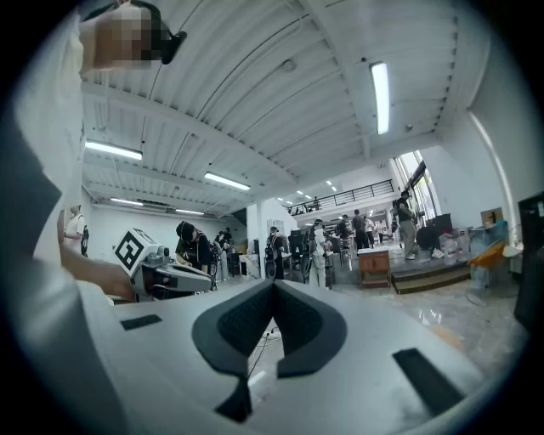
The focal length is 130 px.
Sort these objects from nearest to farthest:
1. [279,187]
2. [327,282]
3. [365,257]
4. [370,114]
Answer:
[370,114] < [365,257] < [327,282] < [279,187]

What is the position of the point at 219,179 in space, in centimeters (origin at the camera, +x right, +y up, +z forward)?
(-113.5, 69.9, 264.5)

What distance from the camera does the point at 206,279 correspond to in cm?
20.3

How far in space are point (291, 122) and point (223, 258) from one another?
4.245 meters

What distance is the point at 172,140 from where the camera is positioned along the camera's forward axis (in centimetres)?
171.6

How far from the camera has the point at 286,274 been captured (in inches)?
144.23

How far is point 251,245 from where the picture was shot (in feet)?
15.265

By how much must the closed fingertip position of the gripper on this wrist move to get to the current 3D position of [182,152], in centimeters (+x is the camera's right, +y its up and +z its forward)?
(-173.6, 120.8, 195.6)

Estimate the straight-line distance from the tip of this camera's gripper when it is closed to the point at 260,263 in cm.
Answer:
435.8

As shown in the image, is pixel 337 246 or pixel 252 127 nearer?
pixel 252 127

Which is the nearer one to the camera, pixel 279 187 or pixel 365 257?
pixel 365 257

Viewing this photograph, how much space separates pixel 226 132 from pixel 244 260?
3628mm

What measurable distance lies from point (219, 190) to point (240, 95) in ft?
9.717

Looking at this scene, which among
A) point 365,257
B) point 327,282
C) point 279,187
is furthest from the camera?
point 279,187

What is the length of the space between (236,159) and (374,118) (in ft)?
9.029

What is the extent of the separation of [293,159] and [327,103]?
1.440m

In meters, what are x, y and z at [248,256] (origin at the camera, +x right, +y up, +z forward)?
(-0.746, -1.481, 4.019)

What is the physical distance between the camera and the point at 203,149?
211.4cm

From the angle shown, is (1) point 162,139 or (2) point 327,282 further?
(2) point 327,282

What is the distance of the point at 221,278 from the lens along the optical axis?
12.645 ft

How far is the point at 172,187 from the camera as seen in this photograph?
330.6 cm

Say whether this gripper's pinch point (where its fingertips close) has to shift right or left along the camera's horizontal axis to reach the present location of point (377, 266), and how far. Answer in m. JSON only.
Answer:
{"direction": "right", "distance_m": 2.074}

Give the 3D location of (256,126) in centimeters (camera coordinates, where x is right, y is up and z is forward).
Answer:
(-23.7, 135.5, 179.2)

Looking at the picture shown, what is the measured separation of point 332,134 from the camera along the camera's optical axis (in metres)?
2.001

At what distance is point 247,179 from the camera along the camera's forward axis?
3.539m

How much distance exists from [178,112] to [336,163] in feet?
11.194

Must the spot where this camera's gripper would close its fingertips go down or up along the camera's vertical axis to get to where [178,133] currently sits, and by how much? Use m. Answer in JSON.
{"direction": "up", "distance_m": 1.334}
